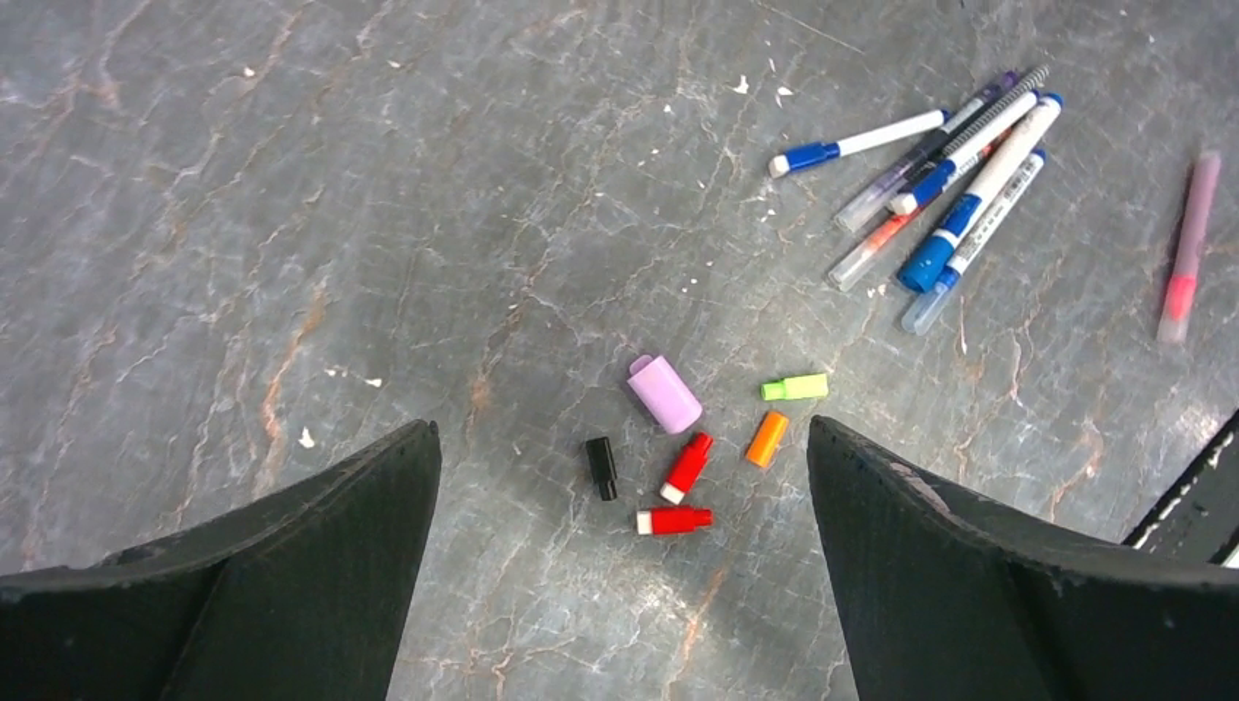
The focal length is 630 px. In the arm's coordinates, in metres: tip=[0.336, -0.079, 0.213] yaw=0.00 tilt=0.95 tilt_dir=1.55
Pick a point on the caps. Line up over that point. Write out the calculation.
Caps: at (664, 396)
Where the gripper would land: (613, 410)
Offset right in the image ≈ 0.026 m
Offset up in the image ≈ 0.007 m
Image right, in the arm's axes = (cos(yaw), sin(yaw)) = (cos(0.00), sin(0.00)) = (1.000, 0.000)
Image up, in the arm's axes = (-sin(yaw), cos(yaw)) = (0.000, 1.000)
Move = offset right * image right + offset up * image up = 0.026 * (1.000, 0.000) + 0.007 * (0.000, 1.000) = (0.026, 0.007) m
New position = tip + move = (0.336, -0.079) + (0.026, 0.007) = (0.362, -0.072) m
Distance to move = sqrt(0.026^2 + 0.007^2) = 0.027 m
Lined up to begin with (within 0.02 m)? 0.027 >= 0.02, so no
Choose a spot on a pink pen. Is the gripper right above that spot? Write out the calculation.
Pink pen: at (1187, 249)
Where the gripper would land: (613, 410)
Offset right in the image ≈ 0.340 m
Offset up in the image ≈ 0.093 m
Image right, in the arm's axes = (cos(yaw), sin(yaw)) = (cos(0.00), sin(0.00)) = (1.000, 0.000)
Image up, in the arm's axes = (-sin(yaw), cos(yaw)) = (0.000, 1.000)
Move = offset right * image right + offset up * image up = 0.340 * (1.000, 0.000) + 0.093 * (0.000, 1.000) = (0.340, 0.093) m
New position = tip + move = (0.336, -0.079) + (0.340, 0.093) = (0.676, 0.014) m
Distance to move = sqrt(0.340^2 + 0.093^2) = 0.352 m
Lined up (within 0.02 m)? 0.352 >= 0.02, so no
